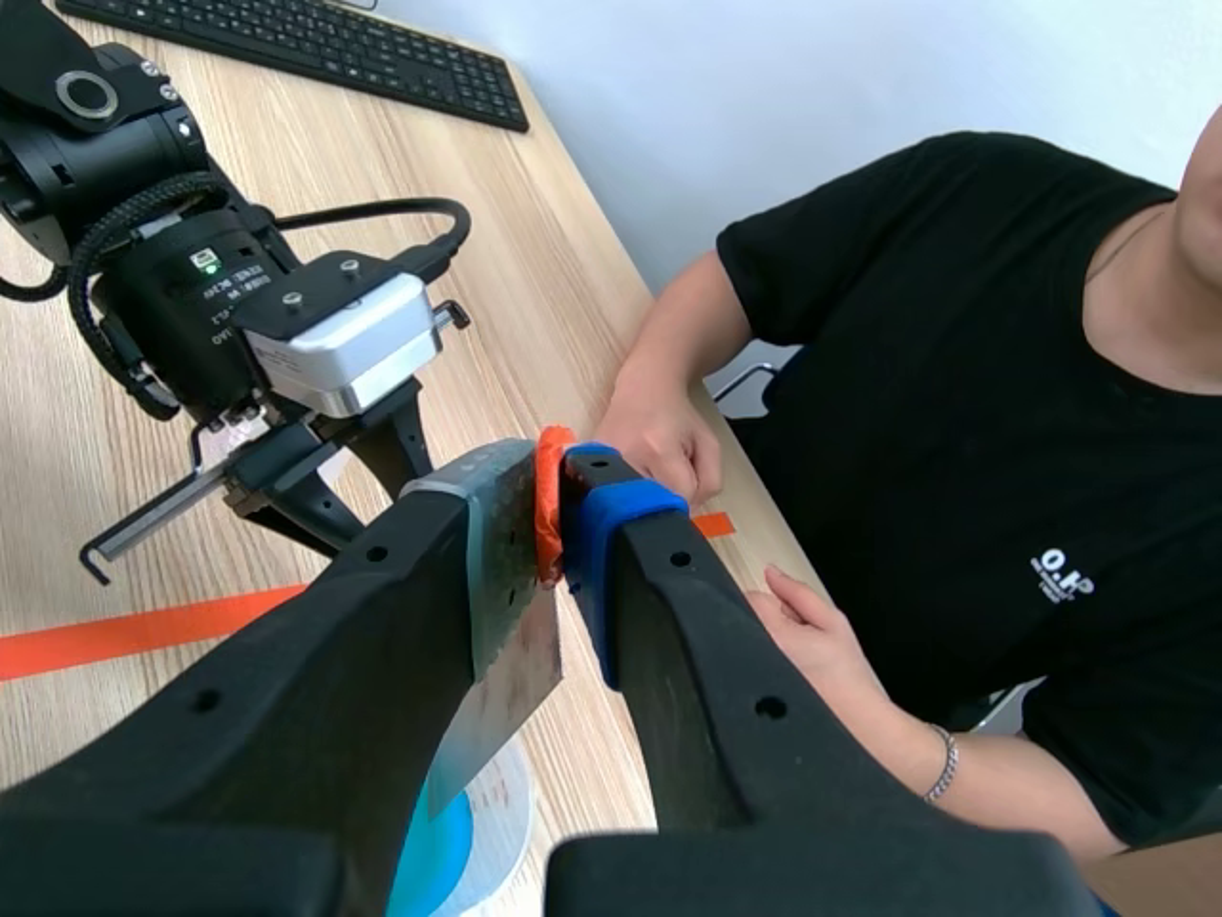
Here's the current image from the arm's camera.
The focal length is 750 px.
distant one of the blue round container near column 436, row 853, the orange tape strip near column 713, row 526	orange tape strip
